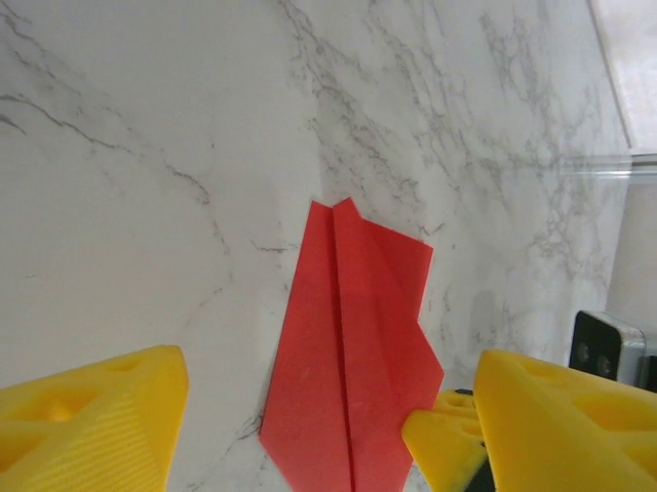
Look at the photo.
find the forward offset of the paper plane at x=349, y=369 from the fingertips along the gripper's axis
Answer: Approx. 68 mm
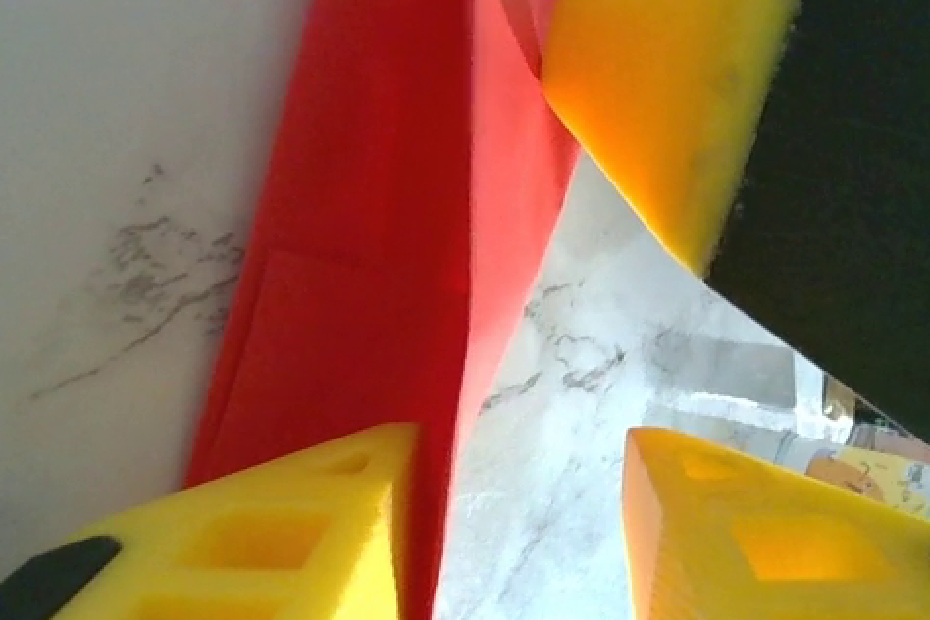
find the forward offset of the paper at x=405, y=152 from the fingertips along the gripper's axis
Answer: Approx. 23 mm
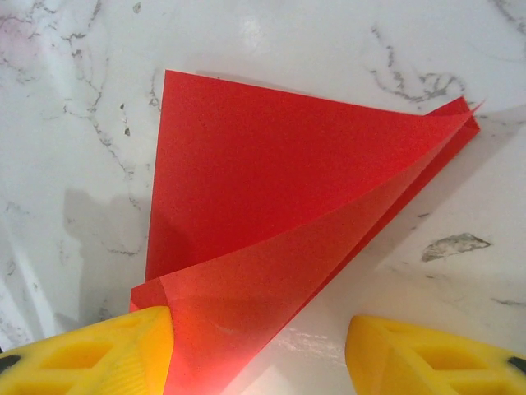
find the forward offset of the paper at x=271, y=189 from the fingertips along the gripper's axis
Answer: Approx. 17 mm
